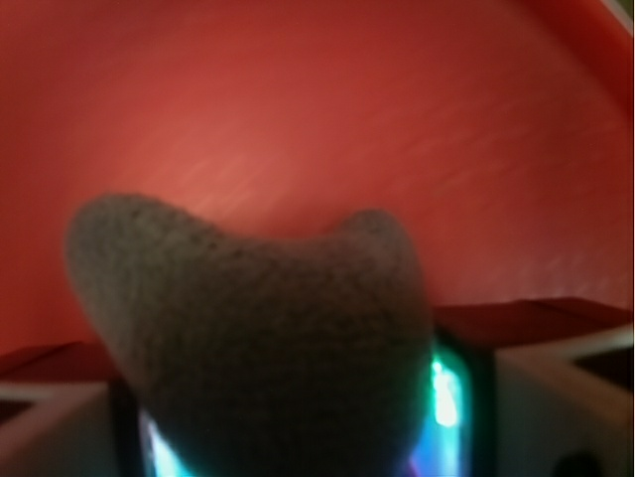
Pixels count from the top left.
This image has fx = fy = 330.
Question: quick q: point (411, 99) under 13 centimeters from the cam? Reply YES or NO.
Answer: YES.

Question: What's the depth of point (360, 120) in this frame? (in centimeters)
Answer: About 9.1 centimeters.

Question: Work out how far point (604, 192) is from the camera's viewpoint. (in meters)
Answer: About 0.092 meters.

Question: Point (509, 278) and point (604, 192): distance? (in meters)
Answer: About 0.042 meters.

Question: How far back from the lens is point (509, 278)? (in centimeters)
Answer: About 9.2 centimeters.

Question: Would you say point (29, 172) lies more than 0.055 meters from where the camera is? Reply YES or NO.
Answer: YES.

